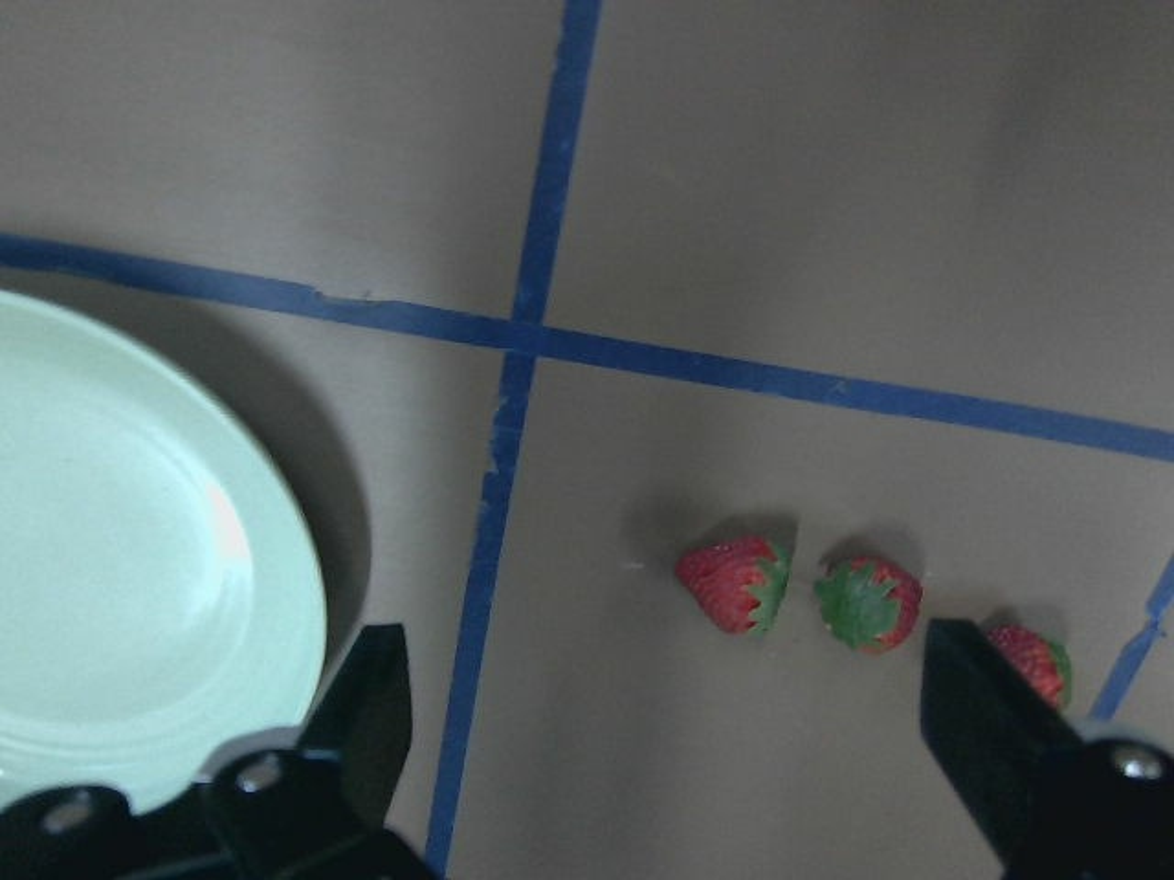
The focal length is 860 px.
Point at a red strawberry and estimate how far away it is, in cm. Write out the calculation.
Pixel: (736, 578)
Edge pixels: (695, 599), (788, 576)
Apparent span = √((788 - 695)² + (599 - 576)²) = 96 px
Real span ≈ 3.0 cm
Depth = focal length × real span / apparent span = 860 × 3.0 / 96 = 26.9 cm
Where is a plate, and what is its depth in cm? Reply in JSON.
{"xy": [166, 609], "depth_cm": 28.7}
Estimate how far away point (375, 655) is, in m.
0.13
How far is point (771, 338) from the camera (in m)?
0.26
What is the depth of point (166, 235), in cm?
24.4
